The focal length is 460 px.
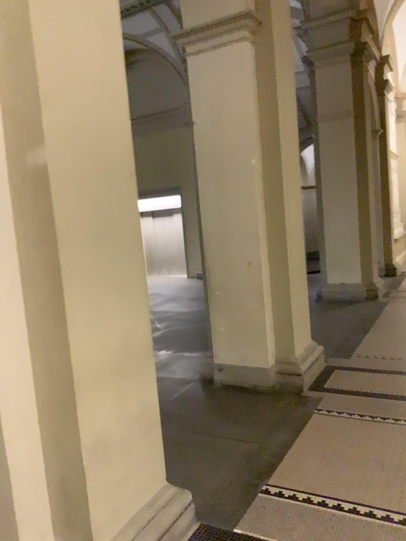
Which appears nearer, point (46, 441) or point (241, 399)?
point (46, 441)

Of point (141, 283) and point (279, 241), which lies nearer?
point (141, 283)

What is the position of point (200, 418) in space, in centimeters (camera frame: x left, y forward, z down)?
(2, 364, 120)

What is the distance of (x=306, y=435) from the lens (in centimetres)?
315

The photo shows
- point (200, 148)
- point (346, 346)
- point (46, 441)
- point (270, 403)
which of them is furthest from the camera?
point (346, 346)

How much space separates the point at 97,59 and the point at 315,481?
2.45m

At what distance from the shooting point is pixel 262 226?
3990mm

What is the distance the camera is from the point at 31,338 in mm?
1827

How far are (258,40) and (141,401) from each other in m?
3.13

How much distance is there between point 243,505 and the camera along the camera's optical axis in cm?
245

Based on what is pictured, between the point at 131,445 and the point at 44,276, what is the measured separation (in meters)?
0.88

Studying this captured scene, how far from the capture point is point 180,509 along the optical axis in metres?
2.26

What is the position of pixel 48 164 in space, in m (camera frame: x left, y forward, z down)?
(0.58, 1.69, -0.39)

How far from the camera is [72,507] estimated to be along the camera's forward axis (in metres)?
1.83

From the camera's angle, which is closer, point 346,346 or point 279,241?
point 279,241

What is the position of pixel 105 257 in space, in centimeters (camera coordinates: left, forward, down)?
(42, 196, -5)

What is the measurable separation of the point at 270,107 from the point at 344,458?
2.79m

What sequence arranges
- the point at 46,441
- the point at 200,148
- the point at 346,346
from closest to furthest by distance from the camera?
1. the point at 46,441
2. the point at 200,148
3. the point at 346,346

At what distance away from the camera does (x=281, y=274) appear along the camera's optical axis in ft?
13.8

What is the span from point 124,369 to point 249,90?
108 inches

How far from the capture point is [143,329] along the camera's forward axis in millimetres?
2156

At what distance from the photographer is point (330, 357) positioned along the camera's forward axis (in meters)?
4.73

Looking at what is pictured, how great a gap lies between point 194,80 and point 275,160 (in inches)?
39.5
